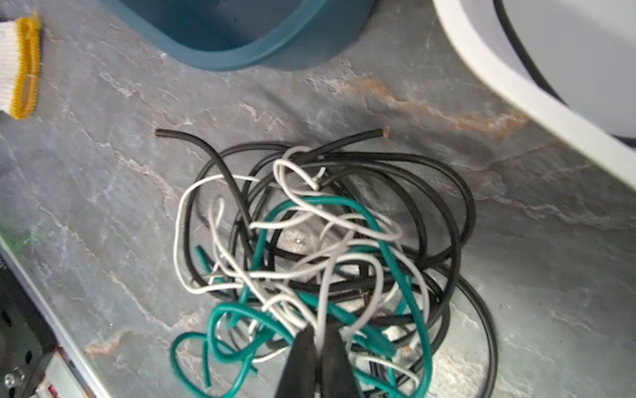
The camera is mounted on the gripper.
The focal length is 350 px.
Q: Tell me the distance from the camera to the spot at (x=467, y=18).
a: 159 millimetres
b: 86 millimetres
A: b
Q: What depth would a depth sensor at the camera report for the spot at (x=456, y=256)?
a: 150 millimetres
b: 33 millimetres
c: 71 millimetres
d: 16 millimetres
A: a
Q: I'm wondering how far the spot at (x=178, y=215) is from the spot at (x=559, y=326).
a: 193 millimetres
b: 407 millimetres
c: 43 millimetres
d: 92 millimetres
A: a
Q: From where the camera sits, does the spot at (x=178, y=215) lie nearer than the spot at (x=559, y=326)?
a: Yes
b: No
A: b
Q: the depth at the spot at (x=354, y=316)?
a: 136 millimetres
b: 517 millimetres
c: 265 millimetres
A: a
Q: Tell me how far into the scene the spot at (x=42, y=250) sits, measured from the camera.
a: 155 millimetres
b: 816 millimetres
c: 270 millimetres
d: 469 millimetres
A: c
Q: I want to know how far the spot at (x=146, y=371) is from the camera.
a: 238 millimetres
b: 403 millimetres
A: a
